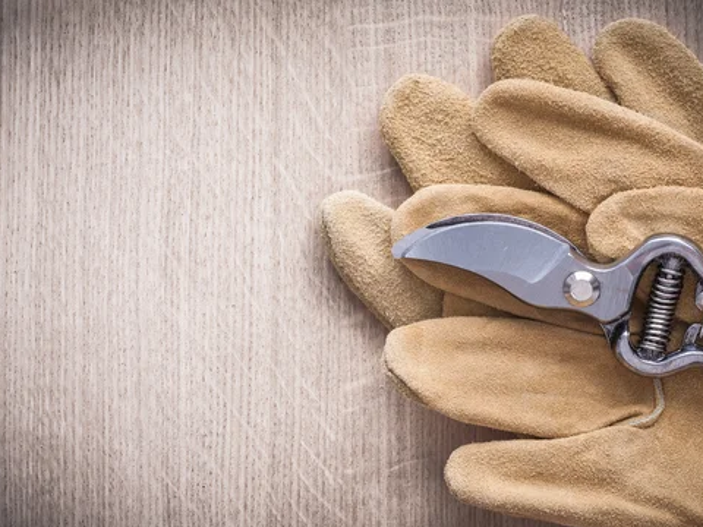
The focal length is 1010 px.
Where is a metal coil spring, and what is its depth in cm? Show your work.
Location: (662, 308)
Edge pixels: (651, 359), (674, 256)
Apparent span = sqrt((674 - 651)^2 + (359 - 256)^2) = 106 px
Real span ≈ 3.2 cm
Distance from the camera = focal length * real span / apparent span = 1010 * 3.2 / 106 = 30.5 cm
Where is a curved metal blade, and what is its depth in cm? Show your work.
Location: (513, 258)
Edge pixels: (413, 232), (627, 287)
Apparent span = sqrt((627 - 413)^2 + (287 - 232)^2) = 221 px
Real span ≈ 6.7 cm
Distance from the camera = focal length * real span / apparent span = 1010 * 6.7 / 221 = 30.6 cm
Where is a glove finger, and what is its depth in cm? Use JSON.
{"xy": [595, 147], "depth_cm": 31.7}
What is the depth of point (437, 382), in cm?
31.4
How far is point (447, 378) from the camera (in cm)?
31.6
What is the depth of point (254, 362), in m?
0.34
